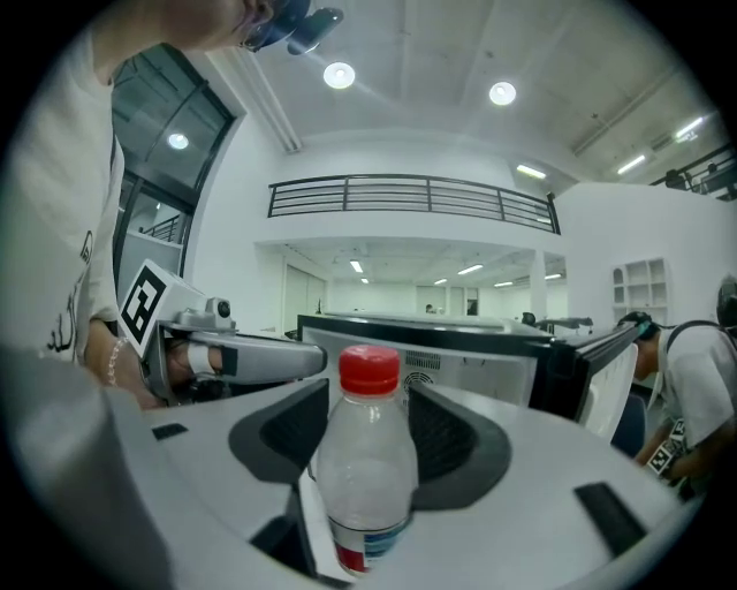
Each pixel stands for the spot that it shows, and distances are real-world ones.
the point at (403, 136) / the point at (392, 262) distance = 3.1 m
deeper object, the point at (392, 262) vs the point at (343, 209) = the point at (392, 262)
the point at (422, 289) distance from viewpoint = 6.9 m
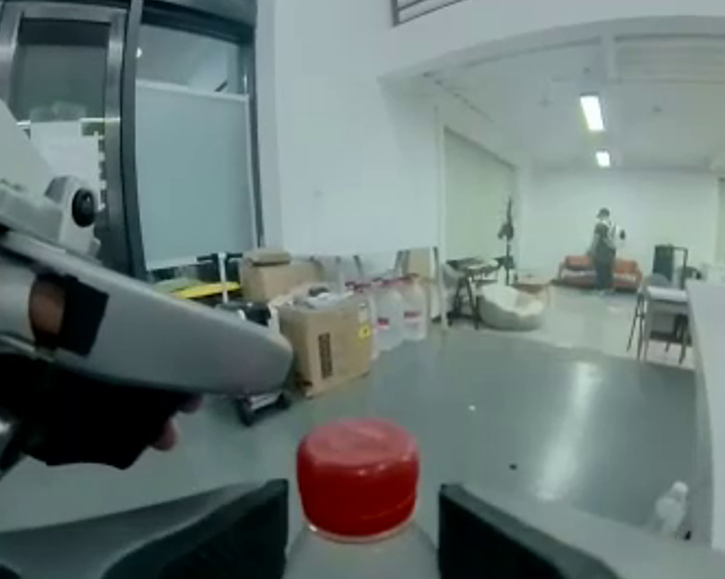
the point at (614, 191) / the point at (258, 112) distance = 6.6 m
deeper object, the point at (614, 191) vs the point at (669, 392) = the point at (614, 191)
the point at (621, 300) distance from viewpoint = 5.1 m
